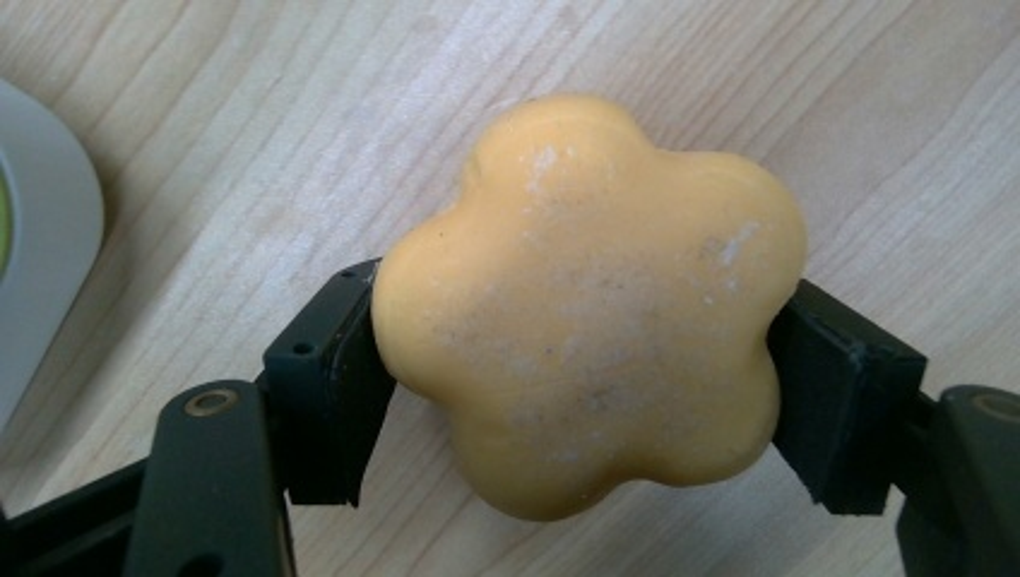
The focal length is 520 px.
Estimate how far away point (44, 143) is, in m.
0.091
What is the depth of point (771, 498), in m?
0.118
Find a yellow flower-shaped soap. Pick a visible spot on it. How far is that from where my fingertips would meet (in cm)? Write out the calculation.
Where the fingertips would meet: pixel (557, 318), depth: about 11.2 cm
Yellow flower-shaped soap: pixel (602, 361), depth: about 7.1 cm
Ahead = object depth - fingertip depth = 7.1 - 11.2 = -4.1 cm
Right of the fingertips: about 0.2 cm
Down from the fingertips: about 0.3 cm
Total distance = sqrt(ahead^2 + right^2 + down^2) = sqrt((-4.1)^2 + 0.2^2 + 0.3^2) = 4.1 cm
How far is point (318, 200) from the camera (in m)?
0.108
